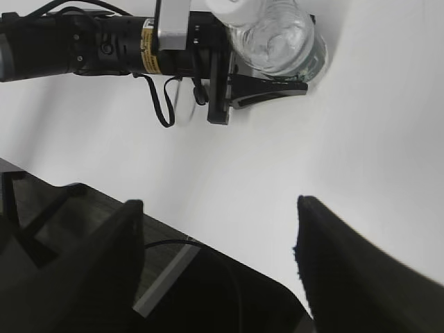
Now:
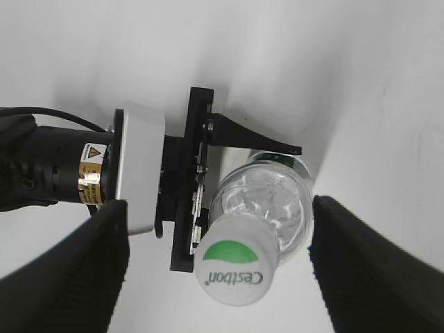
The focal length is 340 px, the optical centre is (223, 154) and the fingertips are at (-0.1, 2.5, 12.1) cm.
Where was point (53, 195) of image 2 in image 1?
[123, 59]
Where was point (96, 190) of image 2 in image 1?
[154, 59]
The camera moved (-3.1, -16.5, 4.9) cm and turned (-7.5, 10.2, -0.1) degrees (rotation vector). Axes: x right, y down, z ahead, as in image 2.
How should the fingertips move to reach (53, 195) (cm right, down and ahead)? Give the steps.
In image 1: (123, 59)
Lens distortion: small
Corrected for the turn = (123, 59) rotated by (7.5, -10.2, 0.1) degrees = (46, -1)
Shift in y = -1 - 195 = -196 px
Pixels from centre = -1 - 154 = -155 px
Depth = (focal length * move down - pixels from centre * move ahead) / shift = (340 * (-16.5) - (-155) * 4.9) / (-196) = (-5610 - (-759.5)) / (-196) = -4850.5 / (-196) = 24.7 cm
Right of the camera = (x - centre x) * depth / focal length = (53 - 223) * 24.7 / 340 = -12.3 cm
Down from the camera = (y - centre y) * depth / focal length = (195 - 154) * 24.7 / 340 = 3.0 cm
Offset = (right, down, depth) - fingertips = (-12.3, 3.0, 24.7) - (-0.1, 2.5, 12.1) = (-12.2, 0.5, 12.6) cm
Is that point where the fingertips would close? no
